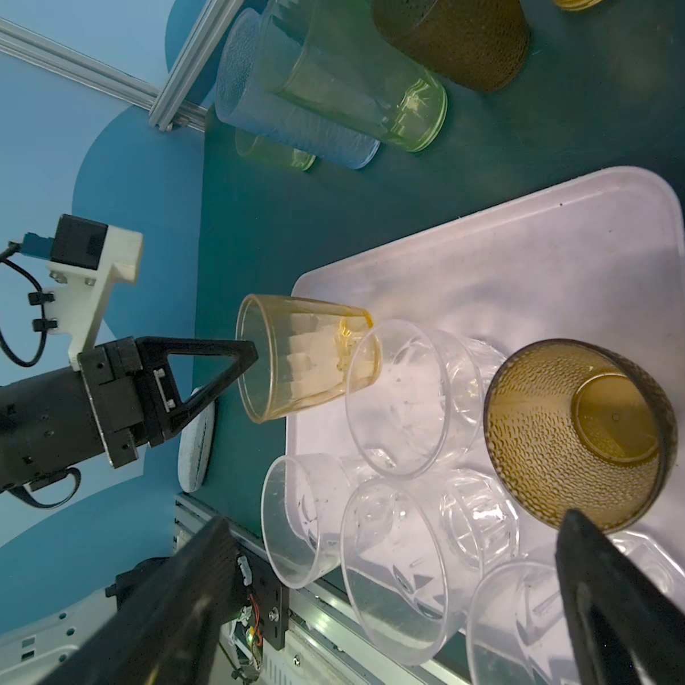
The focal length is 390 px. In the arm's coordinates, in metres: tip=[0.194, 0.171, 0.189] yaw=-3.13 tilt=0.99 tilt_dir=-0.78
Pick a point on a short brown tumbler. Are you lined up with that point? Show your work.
Short brown tumbler: pixel (468, 39)
Where the gripper would land, going straight down: (613, 452)
Gap right in the picture: about -0.041 m
Gap up in the picture: about 0.233 m
Picture right, in the arm's axes = (cos(yaw), sin(yaw)) = (cos(-3.13), sin(-3.13)) = (-1.000, -0.012)
Picture up, in the arm's axes = (-sin(yaw), cos(yaw)) = (0.012, -1.000)
Move = gap right * picture right + gap up * picture up = -0.041 * (-1.000, -0.012) + 0.233 * (0.012, -1.000) = (0.044, -0.233) m
Goal = tip + move = (0.194, 0.171) + (0.044, -0.233) = (0.238, -0.062) m
Distance to move = sqrt(0.044^2 + (-0.233)^2) = 0.237 m
Lined up (within 0.02 m)? 0.237 >= 0.02, so no
